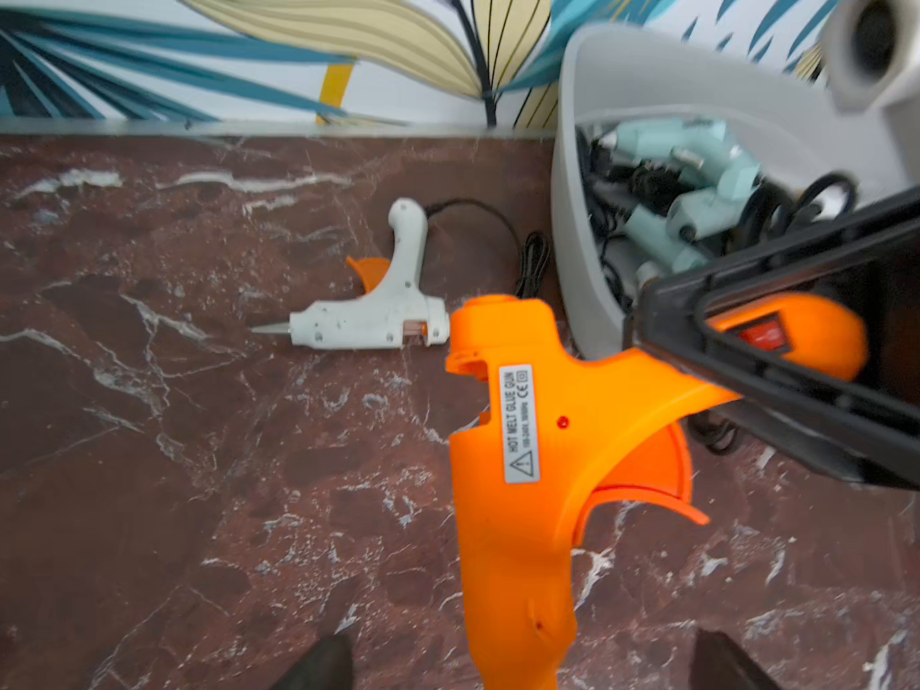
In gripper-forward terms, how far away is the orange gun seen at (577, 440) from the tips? 38 mm
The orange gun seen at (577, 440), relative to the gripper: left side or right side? right
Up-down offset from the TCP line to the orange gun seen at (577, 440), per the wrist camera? up: 25 mm
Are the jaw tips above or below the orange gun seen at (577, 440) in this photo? below
